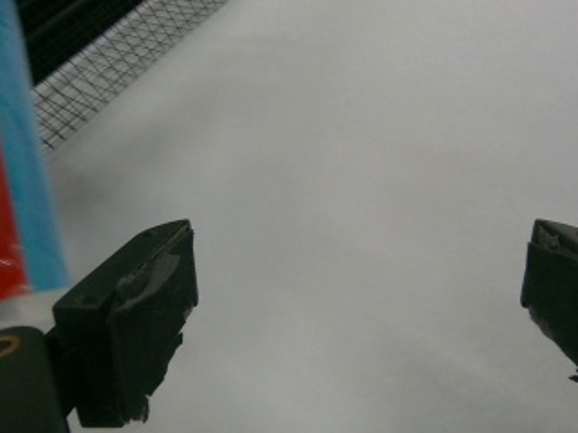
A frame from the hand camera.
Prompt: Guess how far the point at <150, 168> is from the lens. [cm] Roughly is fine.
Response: 30 cm

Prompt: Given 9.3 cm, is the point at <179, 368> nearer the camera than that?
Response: No

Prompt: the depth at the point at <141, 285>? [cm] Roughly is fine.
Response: 7 cm

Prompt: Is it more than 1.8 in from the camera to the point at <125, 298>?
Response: Yes

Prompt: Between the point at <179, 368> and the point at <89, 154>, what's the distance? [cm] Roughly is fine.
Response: 23 cm

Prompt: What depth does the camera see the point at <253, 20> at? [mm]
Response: 378 mm

